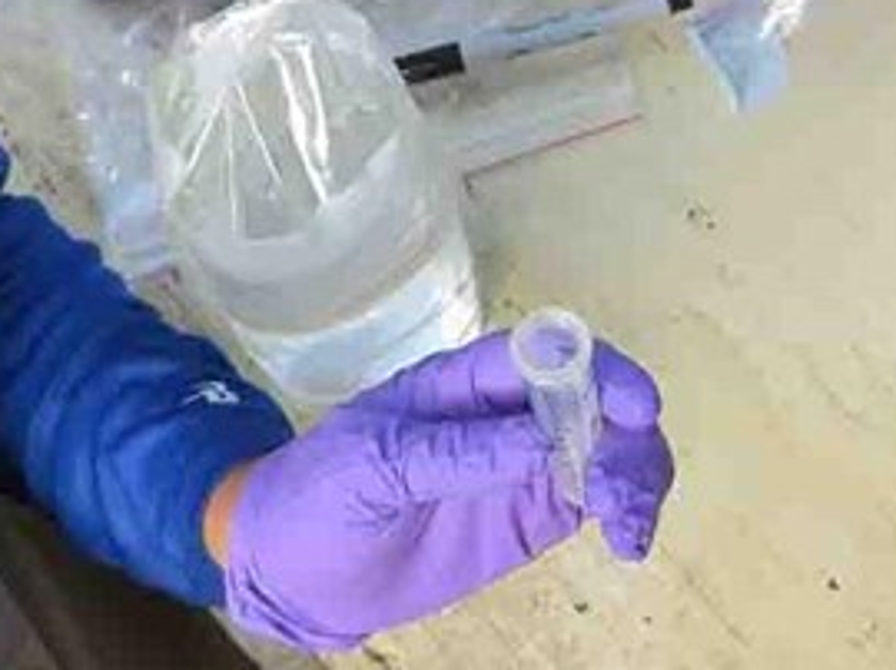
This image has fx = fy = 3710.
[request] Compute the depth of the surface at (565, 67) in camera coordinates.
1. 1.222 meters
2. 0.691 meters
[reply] 1
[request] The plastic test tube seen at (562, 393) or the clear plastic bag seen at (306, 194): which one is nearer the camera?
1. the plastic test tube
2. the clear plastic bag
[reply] 1
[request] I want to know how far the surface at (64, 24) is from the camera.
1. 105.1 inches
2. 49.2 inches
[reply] 2
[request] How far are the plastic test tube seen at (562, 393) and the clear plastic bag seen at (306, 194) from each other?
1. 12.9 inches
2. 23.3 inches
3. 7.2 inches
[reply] 3
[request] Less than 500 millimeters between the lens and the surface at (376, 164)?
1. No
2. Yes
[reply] 1
